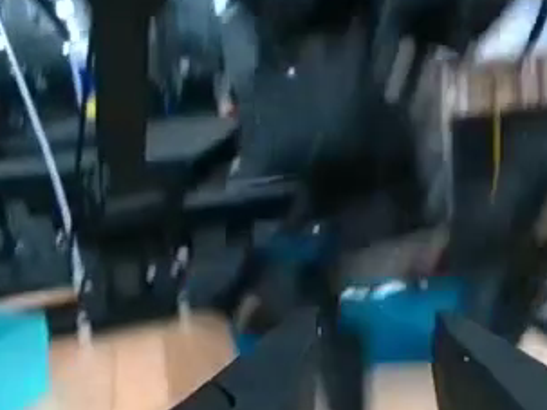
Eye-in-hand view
- Is it the spot at (x=116, y=94) or the spot at (x=383, y=13) that's closer to the camera?
= spot at (x=383, y=13)
- How far away does the spot at (x=277, y=195) sit from the point where this was shot? [millimetres] Just the number.
= 936
- From the camera, how far is the spot at (x=112, y=149)? [millimetres] Just the number.
= 587
- What distance separates the spot at (x=51, y=345) from the camera? [millimetres] Just the number.
= 637
- Find the distance between the spot at (x=257, y=13) and the camera. [millimetres] Just the number.
= 310
- For this image, determine the depth of the spot at (x=210, y=167). [millimetres] Just the number.
= 1065
- Distance of the spot at (x=277, y=195) relative to the spot at (x=257, y=13)? [millimetres] Just the number.
= 631
- distance the spot at (x=210, y=167) and the spot at (x=51, y=345)
[millimetres] Just the number.
= 496
